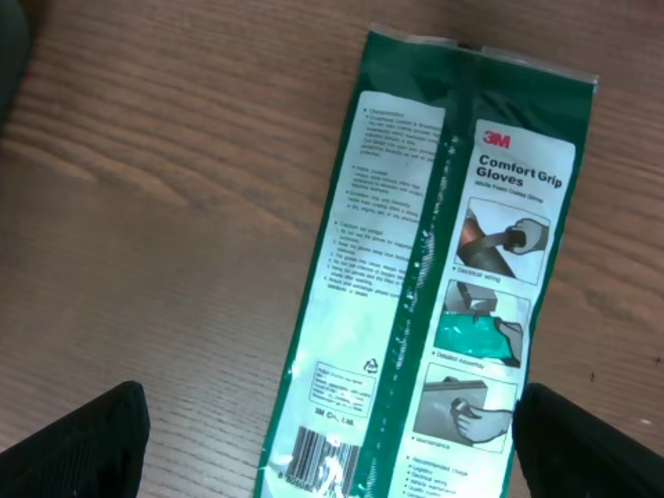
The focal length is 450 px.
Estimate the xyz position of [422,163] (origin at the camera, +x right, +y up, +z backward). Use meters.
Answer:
(0.051, 0.048, -0.254)

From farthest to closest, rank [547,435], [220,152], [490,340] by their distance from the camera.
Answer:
1. [220,152]
2. [490,340]
3. [547,435]

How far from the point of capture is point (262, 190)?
269 mm

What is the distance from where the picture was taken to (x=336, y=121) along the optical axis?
0.887ft

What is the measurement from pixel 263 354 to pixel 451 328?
0.108 m

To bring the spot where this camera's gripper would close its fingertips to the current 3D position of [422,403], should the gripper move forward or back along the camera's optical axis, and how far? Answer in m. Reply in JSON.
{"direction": "forward", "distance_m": 0.150}

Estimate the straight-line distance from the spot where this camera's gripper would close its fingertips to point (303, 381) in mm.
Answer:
163

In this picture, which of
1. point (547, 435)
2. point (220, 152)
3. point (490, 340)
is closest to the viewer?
point (547, 435)

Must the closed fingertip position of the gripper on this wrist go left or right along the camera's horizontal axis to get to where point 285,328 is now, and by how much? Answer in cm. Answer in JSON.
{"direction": "left", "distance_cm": 2.5}

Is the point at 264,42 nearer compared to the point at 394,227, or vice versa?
the point at 394,227

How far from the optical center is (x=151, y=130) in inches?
10.80

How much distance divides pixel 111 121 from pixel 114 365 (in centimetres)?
14.9

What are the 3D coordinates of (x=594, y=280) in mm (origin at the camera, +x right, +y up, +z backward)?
(152, -18, -260)

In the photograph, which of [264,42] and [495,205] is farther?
[264,42]

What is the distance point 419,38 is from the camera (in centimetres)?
27.0

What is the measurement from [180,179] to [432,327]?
172mm

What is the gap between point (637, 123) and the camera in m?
0.264

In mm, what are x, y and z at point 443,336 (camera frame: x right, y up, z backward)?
(61, -48, -247)

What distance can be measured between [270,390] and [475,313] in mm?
125

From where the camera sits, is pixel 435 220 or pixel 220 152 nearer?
pixel 435 220

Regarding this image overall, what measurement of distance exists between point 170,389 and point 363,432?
0.377 ft

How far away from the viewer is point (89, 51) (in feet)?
0.915

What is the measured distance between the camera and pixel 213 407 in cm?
26.2

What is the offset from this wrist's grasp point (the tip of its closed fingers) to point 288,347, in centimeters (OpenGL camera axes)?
(-2.4, -2.4, -16.7)

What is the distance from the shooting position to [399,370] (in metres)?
0.246

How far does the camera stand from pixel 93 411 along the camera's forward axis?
7.7 cm

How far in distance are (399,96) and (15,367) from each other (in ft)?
0.922
